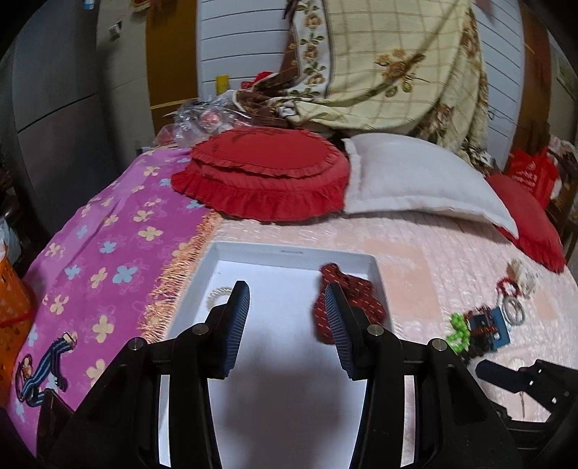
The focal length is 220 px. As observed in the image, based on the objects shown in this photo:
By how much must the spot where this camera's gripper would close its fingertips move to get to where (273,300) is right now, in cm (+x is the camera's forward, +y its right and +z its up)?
(11.7, -1.3, -4.0)

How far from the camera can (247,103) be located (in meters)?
0.718

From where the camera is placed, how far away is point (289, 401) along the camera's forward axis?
0.524 ft

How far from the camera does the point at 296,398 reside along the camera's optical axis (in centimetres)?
16.2

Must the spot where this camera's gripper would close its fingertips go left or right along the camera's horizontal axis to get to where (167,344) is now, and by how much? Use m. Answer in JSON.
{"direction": "left", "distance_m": 0.048}

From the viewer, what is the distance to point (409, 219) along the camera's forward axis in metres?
0.382

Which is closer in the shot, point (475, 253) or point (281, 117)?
point (475, 253)

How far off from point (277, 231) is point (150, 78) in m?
1.244

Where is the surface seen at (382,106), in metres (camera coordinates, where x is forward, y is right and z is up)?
(0.678, 0.366, 0.486)

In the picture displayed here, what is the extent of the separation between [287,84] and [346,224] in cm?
71.7

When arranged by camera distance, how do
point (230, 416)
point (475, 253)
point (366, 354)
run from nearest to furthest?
point (366, 354) → point (230, 416) → point (475, 253)

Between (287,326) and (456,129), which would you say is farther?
(456,129)

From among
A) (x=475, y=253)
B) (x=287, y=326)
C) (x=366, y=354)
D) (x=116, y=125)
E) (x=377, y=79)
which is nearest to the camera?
(x=366, y=354)

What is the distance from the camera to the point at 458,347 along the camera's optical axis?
0.183m

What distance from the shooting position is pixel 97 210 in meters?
0.381

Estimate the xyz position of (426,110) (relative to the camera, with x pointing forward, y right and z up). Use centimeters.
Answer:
(58.0, 50.0, 44.8)

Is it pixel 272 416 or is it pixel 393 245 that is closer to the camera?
pixel 272 416

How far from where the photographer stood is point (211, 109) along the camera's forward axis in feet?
2.387

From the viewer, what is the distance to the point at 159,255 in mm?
302

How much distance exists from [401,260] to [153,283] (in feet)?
1.177

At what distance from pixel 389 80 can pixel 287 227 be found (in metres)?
0.765

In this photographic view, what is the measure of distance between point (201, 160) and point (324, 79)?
2.173 ft

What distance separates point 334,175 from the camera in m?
0.370

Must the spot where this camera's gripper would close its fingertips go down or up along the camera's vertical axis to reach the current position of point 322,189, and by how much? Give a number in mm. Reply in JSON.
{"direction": "up", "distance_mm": 110}

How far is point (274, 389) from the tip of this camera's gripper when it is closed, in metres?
0.114

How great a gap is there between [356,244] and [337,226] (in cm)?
4.6

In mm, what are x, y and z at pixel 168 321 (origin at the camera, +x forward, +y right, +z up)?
(220, -137, -100)
